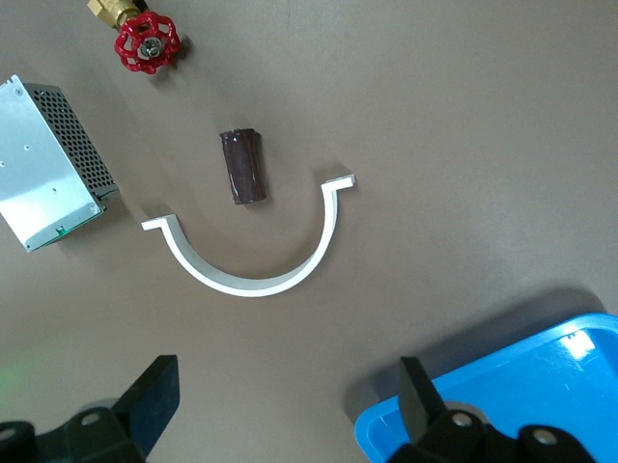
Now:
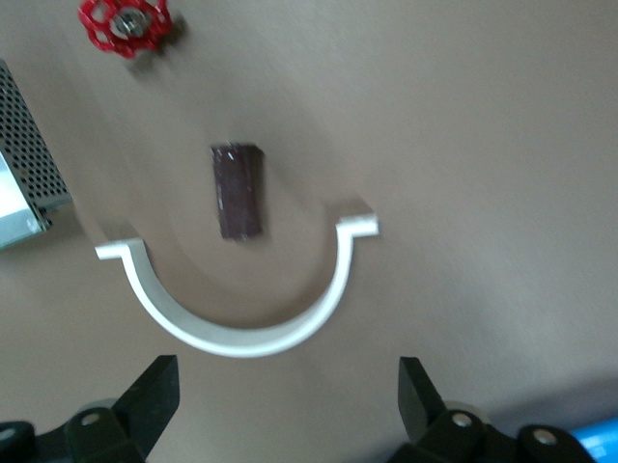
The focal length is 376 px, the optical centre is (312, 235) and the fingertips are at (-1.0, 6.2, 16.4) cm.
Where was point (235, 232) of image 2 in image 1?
[244, 200]
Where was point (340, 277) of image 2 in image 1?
[328, 225]
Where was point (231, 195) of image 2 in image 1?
[238, 170]
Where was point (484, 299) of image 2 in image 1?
[450, 232]
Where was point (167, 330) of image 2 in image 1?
[201, 282]
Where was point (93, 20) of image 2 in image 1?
[124, 50]
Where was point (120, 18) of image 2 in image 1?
[143, 45]
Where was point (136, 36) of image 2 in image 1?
[155, 56]
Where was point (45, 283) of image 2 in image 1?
[105, 257]
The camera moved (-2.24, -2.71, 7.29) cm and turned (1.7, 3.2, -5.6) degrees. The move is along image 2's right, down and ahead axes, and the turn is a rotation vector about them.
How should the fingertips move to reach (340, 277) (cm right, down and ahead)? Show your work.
Same point in image 1: (328, 225)
Lens distortion: small
Without the rotation = (328, 225) rotated by (-1.7, -3.2, 5.6) degrees = (307, 237)
Shift in y = 237 - 277 = -40 px
Pixels from centre = 237 - 235 = 2 px
Depth = (focal length * move down - pixels from centre * move ahead) / shift = (376 * (-2.71) - 2 * 7.29) / (-40) = (-1018.96 - 14.58) / (-40) = -1033.54 / (-40) = 25.8 cm
Right of the camera = (x - centre x) * depth / focal length = (340 - 312) * 25.8 / 376 = 1.9 cm
Down from the camera = (y - centre y) * depth / focal length = (277 - 235) * 25.8 / 376 = 2.9 cm
Offset = (right, down, depth) - fingertips = (1.9, 2.9, 25.8) - (-1.0, 6.2, 16.4) = (2.9, -3.3, 9.4) cm
Is that point where the fingertips would close? no
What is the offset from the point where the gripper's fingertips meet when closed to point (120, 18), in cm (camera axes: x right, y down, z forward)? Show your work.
Same point in image 1: (143, 45)
Lens distortion: small
Without the rotation = (143, 45) rotated by (-1.7, -3.2, 5.6) degrees = (139, 37)
Shift in x = 139 - 120 = 19 px
Pixels from centre = 139 - 312 = -173 px
Depth = (focal length * move right - pixels from centre * move ahead) / shift = (376 * (-2.24) - (-173) * 7.29) / 19 = (-842.24 - (-1261.17)) / 19 = 418.93 / 19 = 22.0 cm
Right of the camera ~ -11.4 cm
Down from the camera ~ -12.9 cm
Offset = (right, down, depth) - fingertips = (-11.4, -12.9, 22.0) - (-1.0, 6.2, 16.4) = (-10.4, -19.1, 5.6) cm
Is that point where the fingertips would close? no
